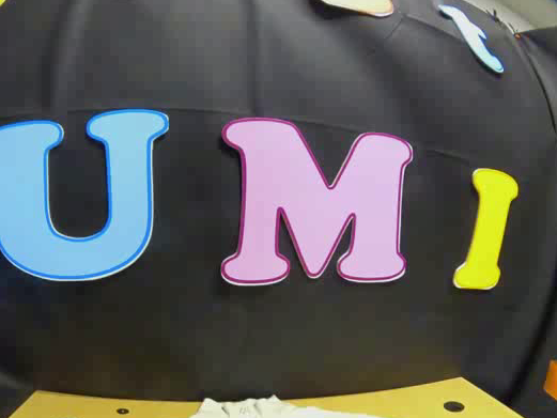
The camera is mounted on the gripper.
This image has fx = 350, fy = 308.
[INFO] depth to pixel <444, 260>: 67.0 cm
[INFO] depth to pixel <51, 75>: 48.4 cm
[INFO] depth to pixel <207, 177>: 55.1 cm
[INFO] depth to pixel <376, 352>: 66.2 cm
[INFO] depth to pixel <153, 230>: 53.2 cm
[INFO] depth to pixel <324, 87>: 61.0 cm
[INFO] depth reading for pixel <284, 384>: 63.3 cm
